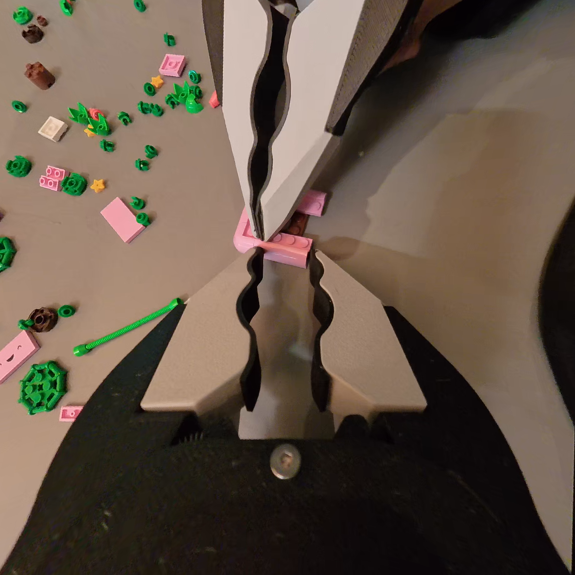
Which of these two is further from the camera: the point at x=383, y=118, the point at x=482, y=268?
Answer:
The farther one is the point at x=383, y=118.
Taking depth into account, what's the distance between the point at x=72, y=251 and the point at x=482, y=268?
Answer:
roughly 253 mm
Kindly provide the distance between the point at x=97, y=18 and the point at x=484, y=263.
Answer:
Approximately 359 mm.
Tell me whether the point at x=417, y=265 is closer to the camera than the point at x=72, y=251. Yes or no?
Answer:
Yes.
